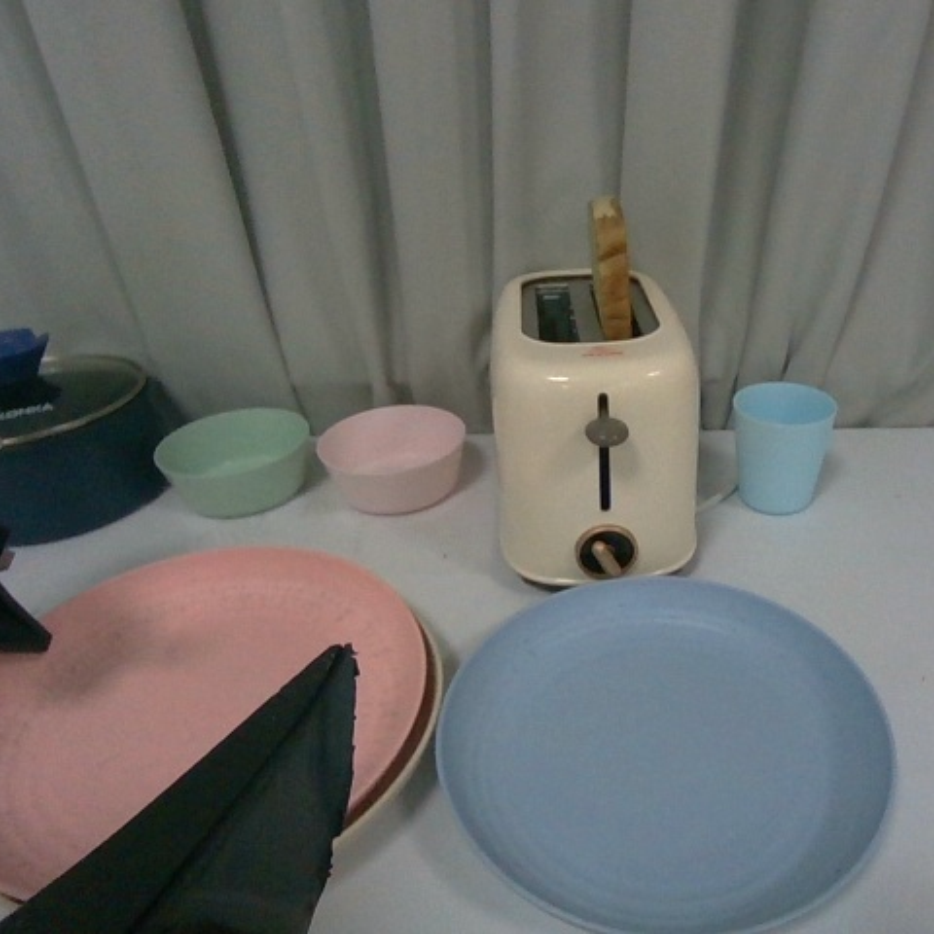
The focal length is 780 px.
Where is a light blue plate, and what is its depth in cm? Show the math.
Position in the image: (664, 754)
Endpoints: (438, 755), (892, 755)
Span in pixels = 892 − 438 = 454 px
Real span ≈ 21.7 cm
Distance = focal length × real span ÷ span in pixels = 780 × 21.7 ÷ 454 = 37.3 cm
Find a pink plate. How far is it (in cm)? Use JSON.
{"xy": [72, 734], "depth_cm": 40.9}
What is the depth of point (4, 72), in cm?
54.2
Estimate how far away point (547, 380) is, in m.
0.443
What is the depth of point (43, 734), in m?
0.403
